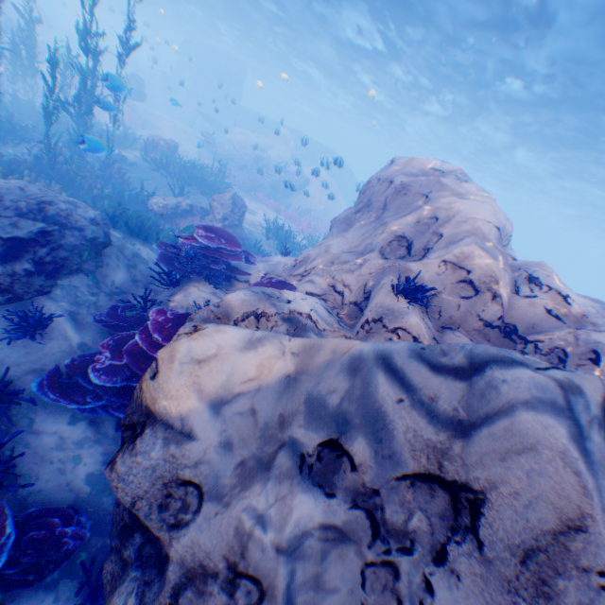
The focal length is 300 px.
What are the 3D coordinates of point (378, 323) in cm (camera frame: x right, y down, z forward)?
(116, 32, 462)

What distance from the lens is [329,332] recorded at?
4617 mm

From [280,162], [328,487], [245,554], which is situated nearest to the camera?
[245,554]

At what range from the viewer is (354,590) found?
7.11ft

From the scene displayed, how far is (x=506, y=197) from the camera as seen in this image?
50656mm

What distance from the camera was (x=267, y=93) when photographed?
66.2m

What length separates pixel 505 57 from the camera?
15.4 meters

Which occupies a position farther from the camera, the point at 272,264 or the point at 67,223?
the point at 272,264

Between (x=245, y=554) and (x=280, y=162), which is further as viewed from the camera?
(x=280, y=162)

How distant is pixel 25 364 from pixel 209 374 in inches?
124

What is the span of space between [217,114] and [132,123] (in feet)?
56.8

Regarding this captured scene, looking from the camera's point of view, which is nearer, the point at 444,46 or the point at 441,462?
the point at 441,462

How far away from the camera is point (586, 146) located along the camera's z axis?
808 inches

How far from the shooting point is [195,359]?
287 centimetres

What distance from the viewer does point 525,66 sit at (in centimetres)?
1541

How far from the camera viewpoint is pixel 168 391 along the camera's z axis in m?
2.77

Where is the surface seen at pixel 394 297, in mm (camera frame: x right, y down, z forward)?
(1406, -79, 4613)

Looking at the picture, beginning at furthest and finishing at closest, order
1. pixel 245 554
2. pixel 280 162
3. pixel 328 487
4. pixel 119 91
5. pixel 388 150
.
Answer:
pixel 388 150
pixel 280 162
pixel 119 91
pixel 328 487
pixel 245 554

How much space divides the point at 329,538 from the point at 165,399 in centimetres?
178

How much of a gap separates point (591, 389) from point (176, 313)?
466cm

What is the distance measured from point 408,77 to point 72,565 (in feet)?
99.8

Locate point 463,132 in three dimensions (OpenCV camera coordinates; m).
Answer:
(15.82, -16.65, 29.69)

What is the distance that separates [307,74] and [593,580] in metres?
44.9
